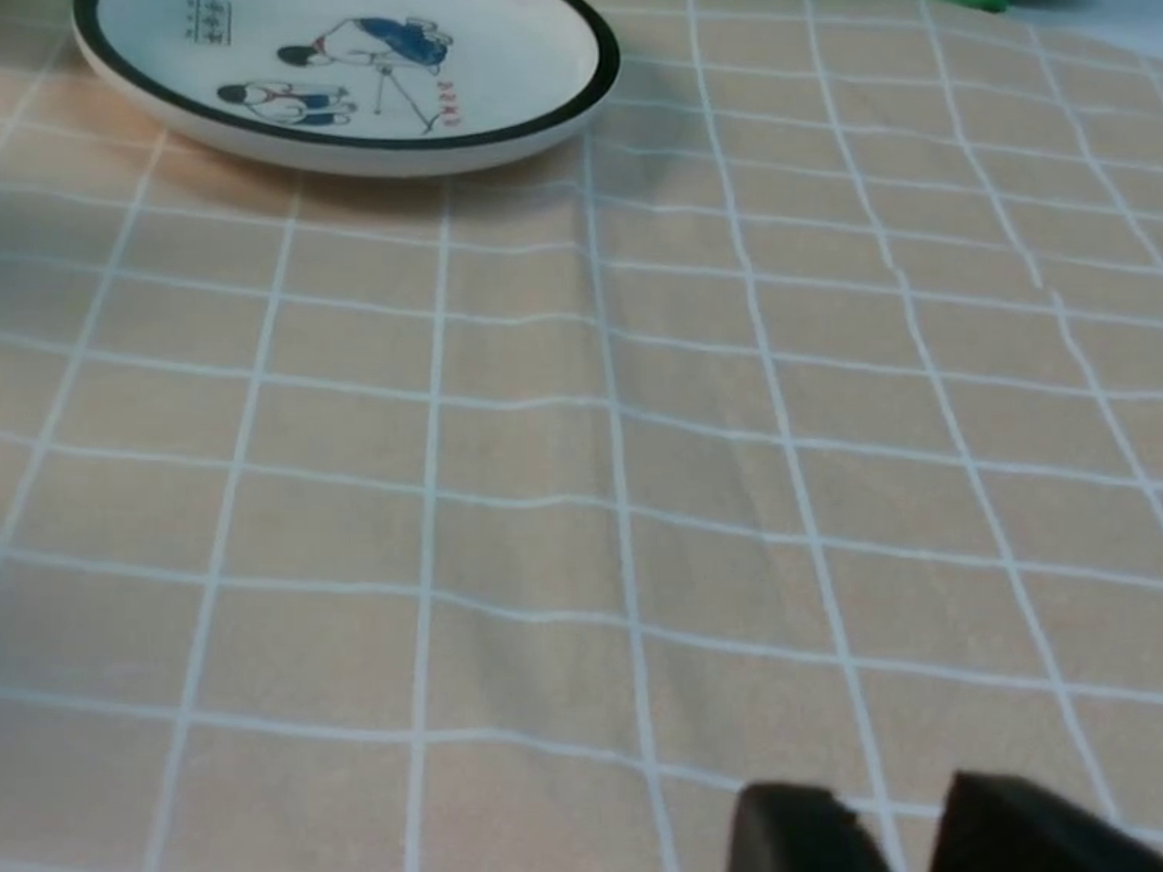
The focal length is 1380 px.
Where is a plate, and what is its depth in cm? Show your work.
Position in the image: (333, 60)
Endpoints: (89, 62), (619, 62)
Size in the image = 619 - 89 = 530 px
Physical size ~ 17.8 cm
Depth = focal length * physical size / size in the image = 1380 * 17.8 / 530 = 46.3 cm
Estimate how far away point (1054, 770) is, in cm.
29.3
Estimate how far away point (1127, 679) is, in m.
0.31
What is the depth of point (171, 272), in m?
0.40
